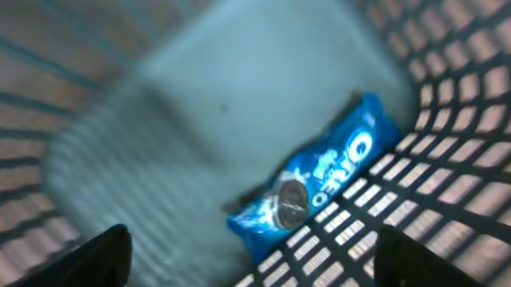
the Oreo packet sideways distance from gripper: right 6.9 cm
